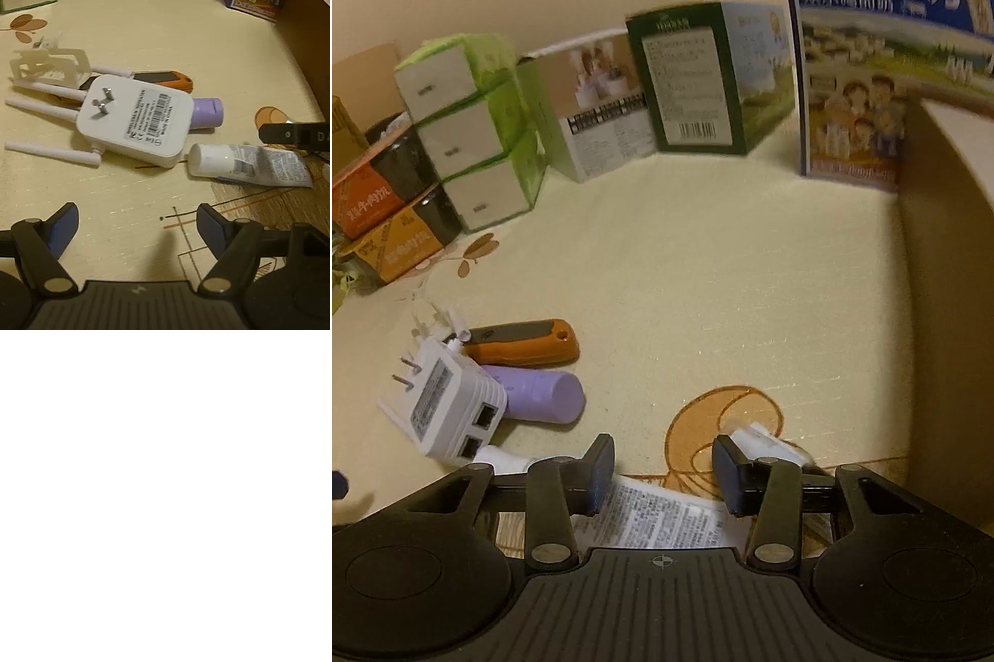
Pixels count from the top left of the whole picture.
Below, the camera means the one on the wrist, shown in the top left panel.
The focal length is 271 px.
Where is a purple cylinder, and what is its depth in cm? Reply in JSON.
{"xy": [205, 113], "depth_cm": 24.4}
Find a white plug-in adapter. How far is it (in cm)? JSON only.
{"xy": [135, 120], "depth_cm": 20.7}
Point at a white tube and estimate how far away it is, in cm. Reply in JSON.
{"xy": [247, 162], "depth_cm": 22.4}
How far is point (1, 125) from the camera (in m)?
0.235
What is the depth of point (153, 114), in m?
0.207
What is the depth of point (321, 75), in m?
0.320
